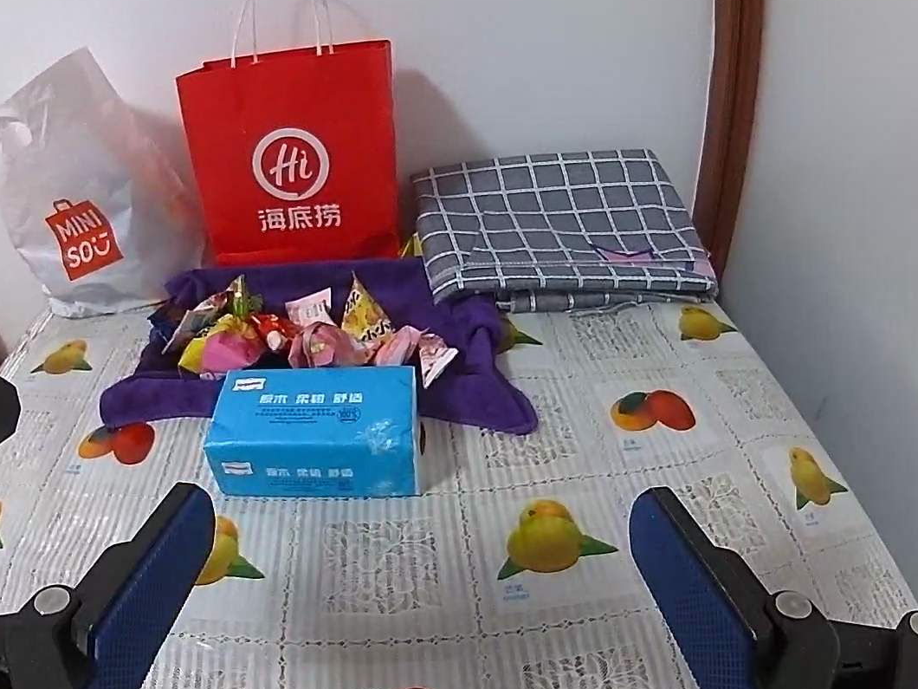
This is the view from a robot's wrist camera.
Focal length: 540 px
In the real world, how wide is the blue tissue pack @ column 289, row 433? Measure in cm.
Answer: 10.0 cm
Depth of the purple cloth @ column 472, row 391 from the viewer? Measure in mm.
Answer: 440 mm
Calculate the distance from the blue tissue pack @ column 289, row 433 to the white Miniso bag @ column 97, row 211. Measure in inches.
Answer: 15.0 in
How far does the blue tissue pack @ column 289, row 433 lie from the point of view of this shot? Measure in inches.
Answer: 14.3 in
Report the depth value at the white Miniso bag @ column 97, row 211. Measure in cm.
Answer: 51.5 cm
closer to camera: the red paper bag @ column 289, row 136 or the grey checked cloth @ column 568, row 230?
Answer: The red paper bag
